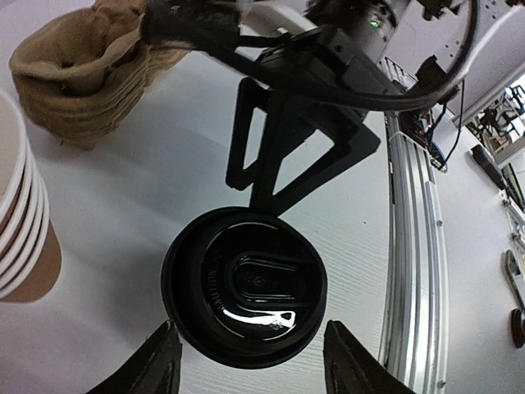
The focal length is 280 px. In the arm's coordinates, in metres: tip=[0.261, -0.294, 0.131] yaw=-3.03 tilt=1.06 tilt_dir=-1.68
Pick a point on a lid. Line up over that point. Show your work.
Lid: pixel (244, 286)
Where the gripper would land: (230, 339)
Error right in the picture: about 0.006 m
Error up in the picture: about 0.026 m
Picture right, in the arm's axes = (cos(yaw), sin(yaw)) = (cos(-3.03), sin(-3.03)) = (-0.994, -0.111)
Picture up, in the arm's axes = (-sin(yaw), cos(yaw)) = (0.111, -0.994)
Move = error right * picture right + error up * picture up = 0.006 * (-0.994, -0.111) + 0.026 * (0.111, -0.994) = (-0.003, -0.027) m
Goal = tip + move = (0.261, -0.294) + (-0.003, -0.027) = (0.258, -0.321) m
Distance to move = sqrt((-0.003)^2 + (-0.027)^2) = 0.027 m
Lined up to begin with (within 0.02 m)? 0.027 >= 0.02, so no
